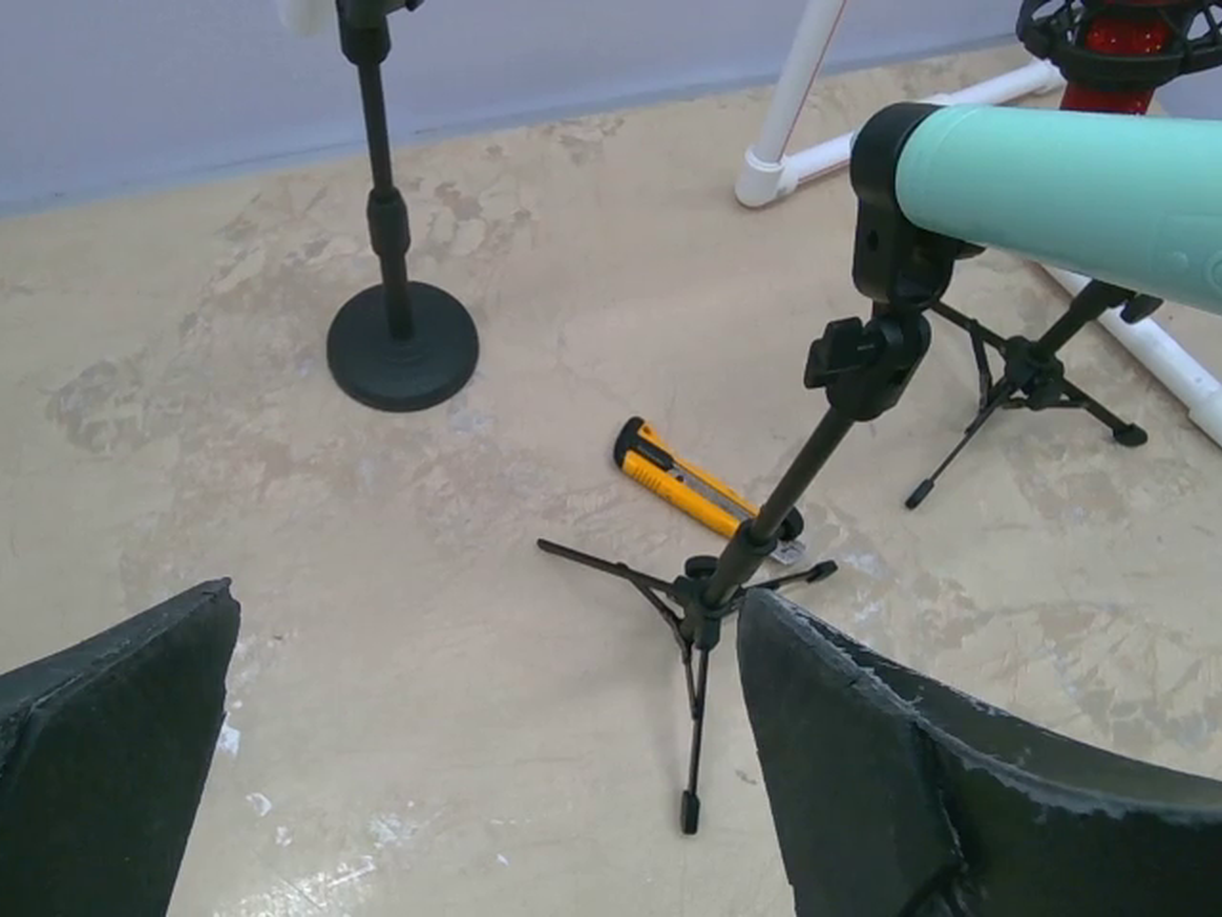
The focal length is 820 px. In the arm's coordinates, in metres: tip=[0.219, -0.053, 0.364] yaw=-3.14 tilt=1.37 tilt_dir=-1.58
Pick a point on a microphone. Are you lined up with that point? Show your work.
Microphone: at (1169, 205)
Going straight down, the gripper lands at: (486, 828)
Gap right in the picture ~ 0.132 m
Gap up in the picture ~ 0.072 m
Picture right, in the arm's axes = (cos(yaw), sin(yaw)) = (cos(-3.14), sin(-3.14)) = (-1.000, -0.002)
Picture up, in the arm's axes = (-sin(yaw), cos(yaw)) = (0.002, -1.000)
Move = gap right * picture right + gap up * picture up = 0.132 * (-1.000, -0.002) + 0.072 * (0.002, -1.000) = (-0.132, -0.072) m
Goal = tip + move = (0.219, -0.053) + (-0.132, -0.072) = (0.087, -0.125) m
Length of the move = sqrt((-0.132)**2 + (-0.072)**2) = 0.150 m
Lined up (within 0.02 m)? 0.150 >= 0.02, so no
